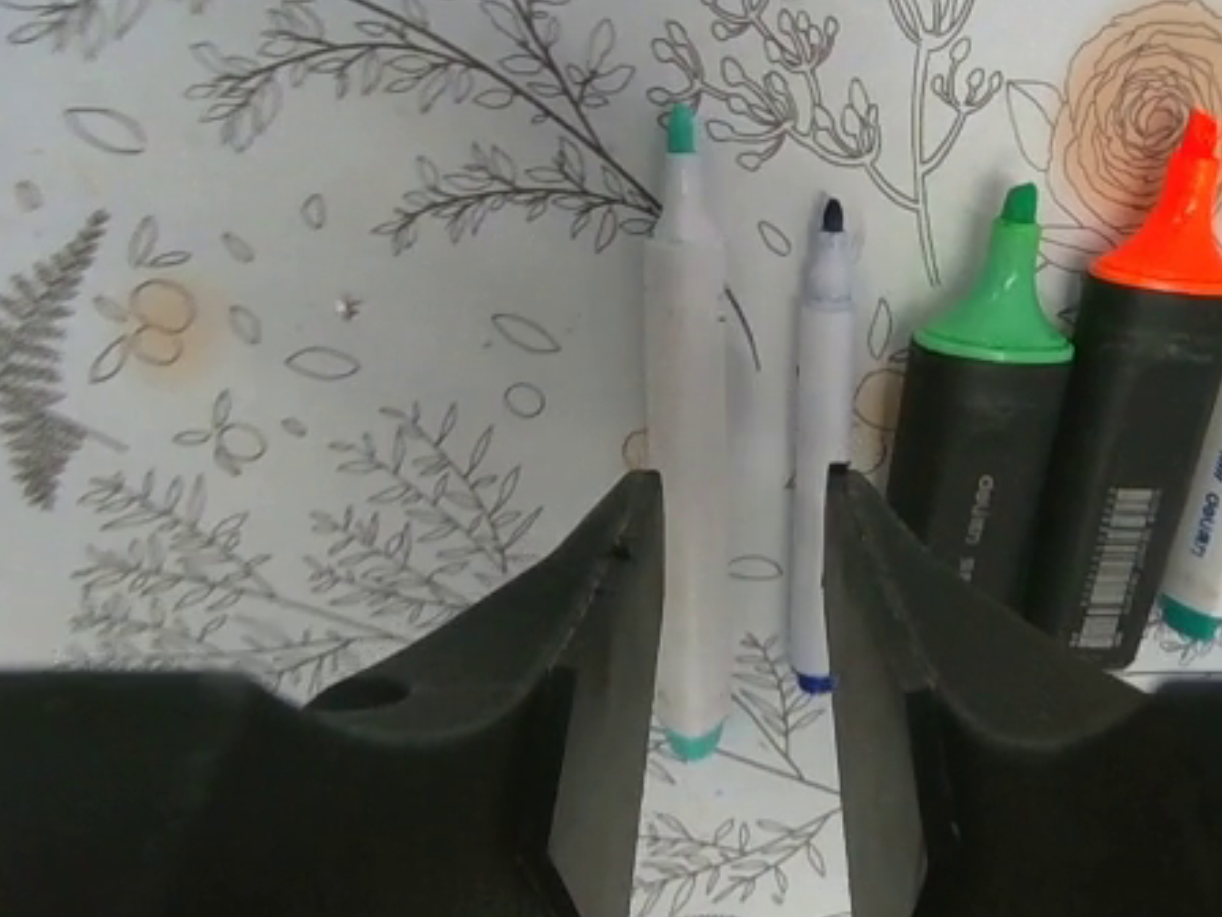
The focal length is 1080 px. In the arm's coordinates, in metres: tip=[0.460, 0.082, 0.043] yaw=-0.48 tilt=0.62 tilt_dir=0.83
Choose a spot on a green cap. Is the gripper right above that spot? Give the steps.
Green cap: at (999, 323)
Spot straight below the gripper: (712, 418)
Offset right in the picture ≈ 0.045 m
Offset up in the picture ≈ 0.018 m
Picture right, in the arm's axes = (cos(yaw), sin(yaw)) = (cos(-0.48), sin(-0.48)) = (0.887, -0.462)
Picture up, in the arm's axes = (-sin(yaw), cos(yaw)) = (0.462, 0.887)
Move = offset right * picture right + offset up * picture up = 0.045 * (0.887, -0.462) + 0.018 * (0.462, 0.887) = (0.048, -0.005) m
Goal = tip + move = (0.460, 0.082) + (0.048, -0.005) = (0.508, 0.077) m
Distance to move = sqrt(0.048^2 + (-0.005)^2) = 0.048 m
Lined up (within 0.02 m)? 0.048 >= 0.02, so no
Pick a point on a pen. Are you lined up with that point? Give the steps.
Pen: at (827, 309)
Spot straight below the gripper: (712, 418)
Offset right in the picture ≈ 0.018 m
Offset up in the picture ≈ 0.019 m
Picture right, in the arm's axes = (cos(yaw), sin(yaw)) = (cos(-0.48), sin(-0.48)) = (0.887, -0.462)
Picture up, in the arm's axes = (-sin(yaw), cos(yaw)) = (0.462, 0.887)
Move = offset right * picture right + offset up * picture up = 0.018 * (0.887, -0.462) + 0.019 * (0.462, 0.887) = (0.025, 0.009) m
Goal = tip + move = (0.460, 0.082) + (0.025, 0.009) = (0.485, 0.091) m
Distance to move = sqrt(0.025^2 + 0.009^2) = 0.027 m
Lined up (within 0.02 m)? 0.027 >= 0.02, so no
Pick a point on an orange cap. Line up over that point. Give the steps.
Orange cap: at (1174, 255)
Spot straight below the gripper: (712, 418)
Offset right in the picture ≈ 0.073 m
Offset up in the picture ≈ 0.028 m
Picture right, in the arm's axes = (cos(yaw), sin(yaw)) = (cos(-0.48), sin(-0.48)) = (0.887, -0.462)
Picture up, in the arm's axes = (-sin(yaw), cos(yaw)) = (0.462, 0.887)
Move = offset right * picture right + offset up * picture up = 0.073 * (0.887, -0.462) + 0.028 * (0.462, 0.887) = (0.078, -0.009) m
Goal = tip + move = (0.460, 0.082) + (0.078, -0.009) = (0.538, 0.073) m
Distance to move = sqrt(0.078^2 + (-0.009)^2) = 0.079 m
Lined up before moving (within 0.02 m)? 0.079 >= 0.02, so no
